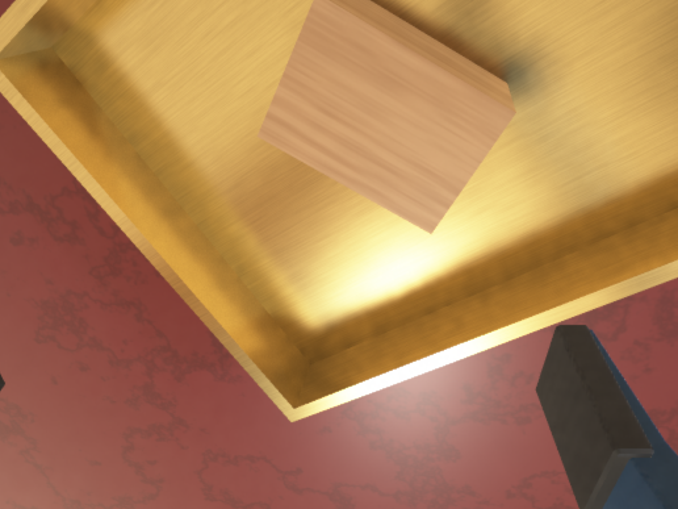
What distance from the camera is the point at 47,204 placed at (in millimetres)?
273

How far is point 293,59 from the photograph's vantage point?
169 mm

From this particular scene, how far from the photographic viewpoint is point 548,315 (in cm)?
20.4

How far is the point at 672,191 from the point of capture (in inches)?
8.11

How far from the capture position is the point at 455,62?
181mm

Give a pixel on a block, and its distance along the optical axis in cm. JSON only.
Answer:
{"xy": [385, 108], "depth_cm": 17.0}

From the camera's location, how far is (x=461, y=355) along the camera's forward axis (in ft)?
0.73

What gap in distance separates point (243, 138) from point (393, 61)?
0.09m

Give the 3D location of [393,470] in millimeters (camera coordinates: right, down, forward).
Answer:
(33, 130, 316)

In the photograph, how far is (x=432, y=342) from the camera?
0.761 feet

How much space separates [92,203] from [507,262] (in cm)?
19.9

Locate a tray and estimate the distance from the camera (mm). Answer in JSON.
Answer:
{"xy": [553, 218], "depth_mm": 220}

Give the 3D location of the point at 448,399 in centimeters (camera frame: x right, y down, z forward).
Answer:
(5.9, 7.7, 28.1)

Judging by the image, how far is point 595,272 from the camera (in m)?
0.20
